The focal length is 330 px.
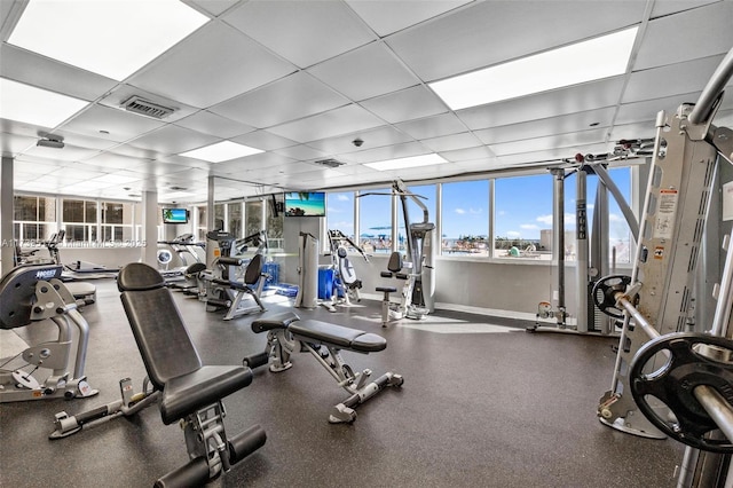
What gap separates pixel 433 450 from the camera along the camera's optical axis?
1948mm

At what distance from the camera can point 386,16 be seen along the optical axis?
186 centimetres

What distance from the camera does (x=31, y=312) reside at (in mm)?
2496

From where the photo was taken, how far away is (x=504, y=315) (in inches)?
221

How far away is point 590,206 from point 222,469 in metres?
5.25

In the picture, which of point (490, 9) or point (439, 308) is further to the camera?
point (439, 308)

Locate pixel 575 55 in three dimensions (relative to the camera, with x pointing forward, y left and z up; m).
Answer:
(2.24, -1.43, 1.29)

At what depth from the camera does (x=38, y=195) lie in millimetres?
9094

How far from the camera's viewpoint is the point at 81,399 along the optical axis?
8.32 feet

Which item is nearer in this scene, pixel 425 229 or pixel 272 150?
pixel 272 150

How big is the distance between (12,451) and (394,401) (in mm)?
2371

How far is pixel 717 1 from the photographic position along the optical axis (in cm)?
170

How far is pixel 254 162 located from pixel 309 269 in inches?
81.9

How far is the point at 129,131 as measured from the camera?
12.5ft

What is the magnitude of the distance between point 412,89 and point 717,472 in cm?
274

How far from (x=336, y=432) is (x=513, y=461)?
1.07 m

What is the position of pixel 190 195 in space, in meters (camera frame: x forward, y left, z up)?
(9.34, 5.03, 1.39)

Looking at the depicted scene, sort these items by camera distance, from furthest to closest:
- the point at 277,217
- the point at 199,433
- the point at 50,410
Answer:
1. the point at 277,217
2. the point at 50,410
3. the point at 199,433

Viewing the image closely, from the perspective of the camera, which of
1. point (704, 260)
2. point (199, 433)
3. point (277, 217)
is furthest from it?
point (277, 217)

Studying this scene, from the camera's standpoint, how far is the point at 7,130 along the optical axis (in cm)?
375

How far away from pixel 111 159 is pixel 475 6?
5.78 metres

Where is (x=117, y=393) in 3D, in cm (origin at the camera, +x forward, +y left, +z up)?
(263, 201, -120)

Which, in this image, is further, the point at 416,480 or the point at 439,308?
the point at 439,308
